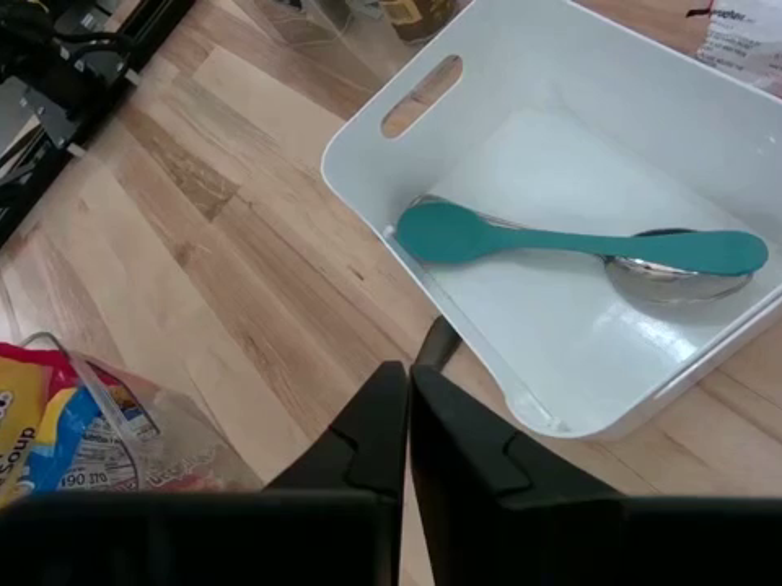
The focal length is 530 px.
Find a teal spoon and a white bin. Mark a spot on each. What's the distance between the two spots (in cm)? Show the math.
Teal spoon: at (447, 236), depth ≈ 30.3 cm
White bin: at (592, 137), depth ≈ 29.4 cm
Offset across the image ≈ 9.7 cm
Depth offset = 30.3 − 29.4 = 0.9 cm
Distance = √(offset across the image² + depth offset²) = √(9.7² + 0.9²) = 9.7 cm
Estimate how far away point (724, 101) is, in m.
0.20
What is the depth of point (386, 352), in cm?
31.4
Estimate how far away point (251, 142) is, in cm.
45.6
